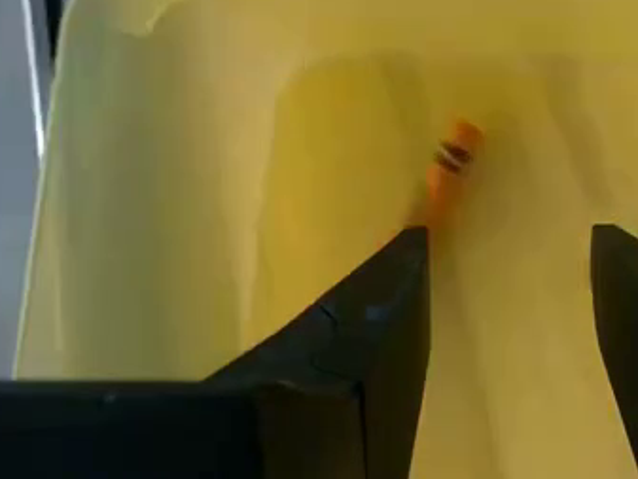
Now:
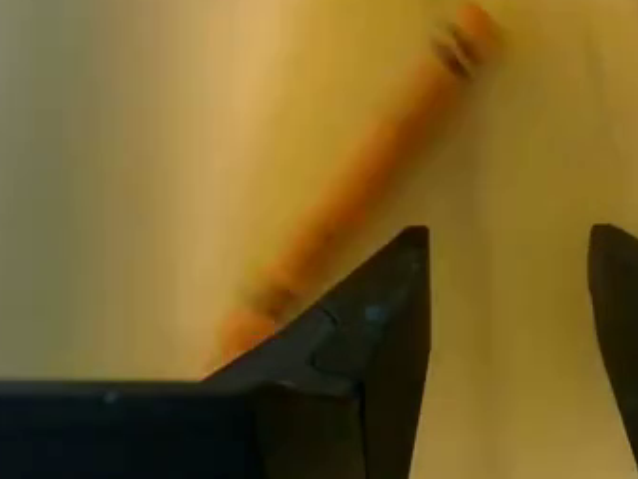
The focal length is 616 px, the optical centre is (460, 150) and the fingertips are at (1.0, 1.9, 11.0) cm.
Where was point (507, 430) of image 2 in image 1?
[501, 427]
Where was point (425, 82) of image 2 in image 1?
[436, 185]
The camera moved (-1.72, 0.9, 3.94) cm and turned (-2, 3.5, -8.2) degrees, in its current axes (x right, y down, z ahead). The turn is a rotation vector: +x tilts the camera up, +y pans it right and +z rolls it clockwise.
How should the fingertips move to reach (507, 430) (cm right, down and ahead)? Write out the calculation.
Match in image 1: (501, 427)
Lens distortion: small
With the camera's turn undone = (501, 427) rotated by (2, -3.5, 8.2) degrees = (425, 402)
Parallax in x = 425 - 507 = -82 px
Pixels from centre = 425 - 460 = -35 px
Depth = (focal length × move right - pixels from centre × move ahead) / parallax = (616 × (-1.72) - (-35) × 3.94) / (-82) = (-1059.52 - (-137.9)) / (-82) = -921.62 / (-82) = 11.2 cm
Right of the camera = (x - centre x) × depth / focal length = (507 - 460) × 11.2 / 616 = 0.9 cm
Down from the camera = (y - centre y) × depth / focal length = (430 - 150) × 11.2 / 616 = 5.1 cm
Offset = (right, down, depth) - fingertips = (0.9, 5.1, 11.2) - (1.0, 1.9, 11.0) = (-0.1, 3.2, 0.2) cm
Between the fingers? no
